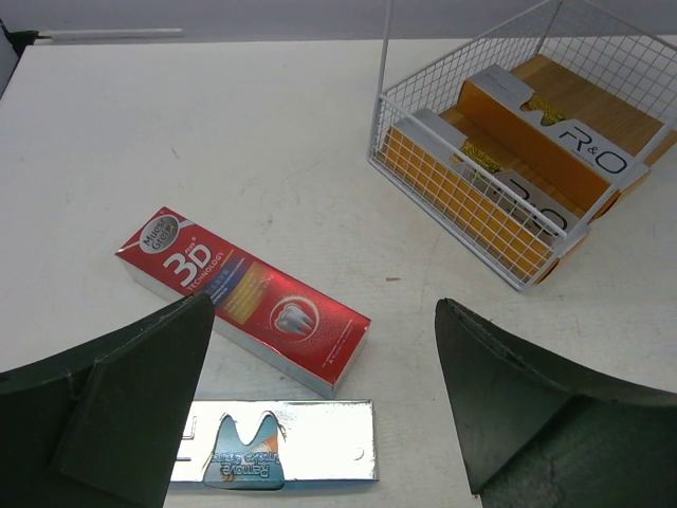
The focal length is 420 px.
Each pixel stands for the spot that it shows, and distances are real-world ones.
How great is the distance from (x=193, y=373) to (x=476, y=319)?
0.293 feet

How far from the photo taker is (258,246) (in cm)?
36.9

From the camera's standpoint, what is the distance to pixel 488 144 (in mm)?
429

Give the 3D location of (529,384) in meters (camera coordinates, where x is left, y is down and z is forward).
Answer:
(-0.038, 0.025, 0.080)

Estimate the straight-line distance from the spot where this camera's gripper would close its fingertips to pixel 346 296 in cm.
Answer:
19.9

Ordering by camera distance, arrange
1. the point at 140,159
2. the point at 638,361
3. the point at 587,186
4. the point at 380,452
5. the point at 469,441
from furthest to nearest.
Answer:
the point at 140,159 → the point at 587,186 → the point at 638,361 → the point at 380,452 → the point at 469,441

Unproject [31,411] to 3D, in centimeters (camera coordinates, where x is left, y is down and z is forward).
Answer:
(4.5, 2.3, 6.1)

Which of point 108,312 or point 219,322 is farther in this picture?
point 108,312

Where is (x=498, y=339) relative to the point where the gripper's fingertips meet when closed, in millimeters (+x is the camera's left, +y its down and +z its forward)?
(-45, 3, -46)

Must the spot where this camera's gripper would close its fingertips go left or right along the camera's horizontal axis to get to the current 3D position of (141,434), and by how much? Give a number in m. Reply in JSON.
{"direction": "left", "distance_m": 0.041}

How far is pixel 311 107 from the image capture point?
0.47m

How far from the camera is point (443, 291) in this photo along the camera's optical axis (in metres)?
0.35

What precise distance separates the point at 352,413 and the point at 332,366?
0.03m

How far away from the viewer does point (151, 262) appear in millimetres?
311

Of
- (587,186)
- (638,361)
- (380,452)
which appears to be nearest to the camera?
(380,452)

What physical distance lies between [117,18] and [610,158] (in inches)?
23.55

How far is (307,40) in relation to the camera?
58.1 cm

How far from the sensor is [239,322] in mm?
290

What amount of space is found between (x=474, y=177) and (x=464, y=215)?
4.3 cm

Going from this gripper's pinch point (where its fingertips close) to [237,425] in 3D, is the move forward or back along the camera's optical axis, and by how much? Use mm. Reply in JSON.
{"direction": "forward", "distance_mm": 105}

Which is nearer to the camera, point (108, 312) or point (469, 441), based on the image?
point (469, 441)

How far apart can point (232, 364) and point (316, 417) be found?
8.8 cm

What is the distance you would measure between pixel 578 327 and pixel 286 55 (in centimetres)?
44.0

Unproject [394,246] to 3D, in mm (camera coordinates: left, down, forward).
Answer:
(-52, -11, 375)

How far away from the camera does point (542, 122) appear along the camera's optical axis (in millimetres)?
391

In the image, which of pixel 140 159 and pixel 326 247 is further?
pixel 140 159

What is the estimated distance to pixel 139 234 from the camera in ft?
1.06
